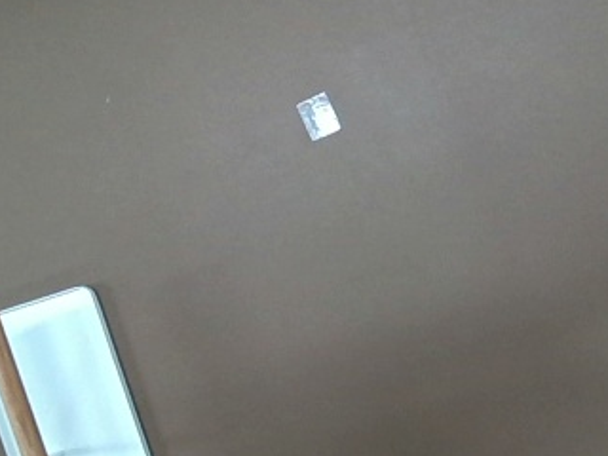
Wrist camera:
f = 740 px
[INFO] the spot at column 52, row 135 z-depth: 59.1 cm.
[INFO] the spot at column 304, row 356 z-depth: 57.0 cm.
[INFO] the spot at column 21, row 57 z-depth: 59.2 cm.
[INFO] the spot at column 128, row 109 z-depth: 58.2 cm.
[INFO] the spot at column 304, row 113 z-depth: 56.3 cm.
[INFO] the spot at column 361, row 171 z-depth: 55.9 cm.
